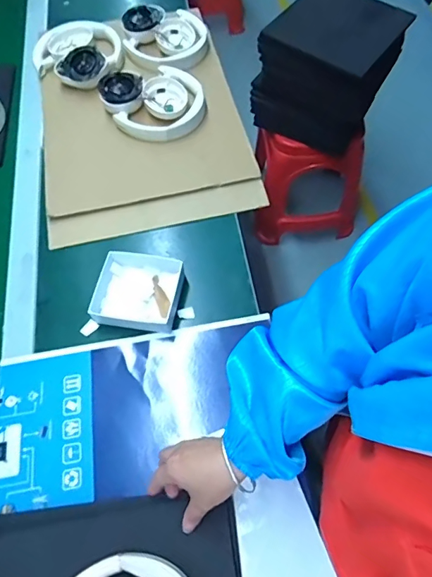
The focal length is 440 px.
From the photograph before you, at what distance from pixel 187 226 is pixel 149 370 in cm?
22.4

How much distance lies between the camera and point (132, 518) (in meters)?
0.478

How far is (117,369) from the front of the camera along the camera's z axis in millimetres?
579

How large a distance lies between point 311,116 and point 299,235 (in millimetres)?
496

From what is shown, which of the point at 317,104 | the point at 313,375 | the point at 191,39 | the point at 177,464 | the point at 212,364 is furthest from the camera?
the point at 317,104

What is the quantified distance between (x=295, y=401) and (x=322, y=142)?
93.5cm

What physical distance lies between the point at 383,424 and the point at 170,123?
63.6cm

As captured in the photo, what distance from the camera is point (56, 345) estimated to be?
593mm

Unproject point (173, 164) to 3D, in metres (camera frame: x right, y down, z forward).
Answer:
(-0.080, -0.236, 0.818)

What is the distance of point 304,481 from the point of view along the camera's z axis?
50.5cm

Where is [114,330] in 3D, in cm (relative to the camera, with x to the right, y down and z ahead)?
(-13.6, 5.6, 60.2)

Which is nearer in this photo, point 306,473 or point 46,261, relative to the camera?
point 306,473

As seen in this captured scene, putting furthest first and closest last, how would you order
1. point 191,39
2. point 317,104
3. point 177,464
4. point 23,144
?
point 317,104 → point 191,39 → point 23,144 → point 177,464

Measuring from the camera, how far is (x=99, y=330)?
0.600 meters

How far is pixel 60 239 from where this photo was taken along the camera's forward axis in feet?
2.163

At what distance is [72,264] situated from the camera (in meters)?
0.650

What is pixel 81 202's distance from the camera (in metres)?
0.799

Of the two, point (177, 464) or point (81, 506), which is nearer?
point (177, 464)

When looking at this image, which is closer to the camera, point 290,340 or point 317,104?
point 290,340

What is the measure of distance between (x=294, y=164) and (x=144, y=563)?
3.424ft

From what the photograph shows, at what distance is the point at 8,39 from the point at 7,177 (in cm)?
37.5

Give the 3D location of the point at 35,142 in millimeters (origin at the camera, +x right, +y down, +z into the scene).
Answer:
(-307, -249, 747)

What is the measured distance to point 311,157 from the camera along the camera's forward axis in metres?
1.191
